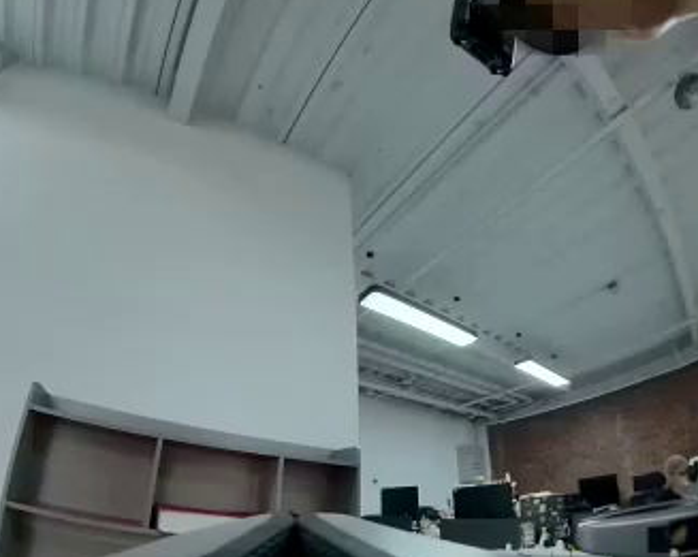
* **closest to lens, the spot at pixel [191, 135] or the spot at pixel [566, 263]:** The spot at pixel [191, 135].
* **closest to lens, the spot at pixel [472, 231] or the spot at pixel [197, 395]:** The spot at pixel [197, 395].
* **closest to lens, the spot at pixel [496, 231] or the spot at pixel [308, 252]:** The spot at pixel [308, 252].
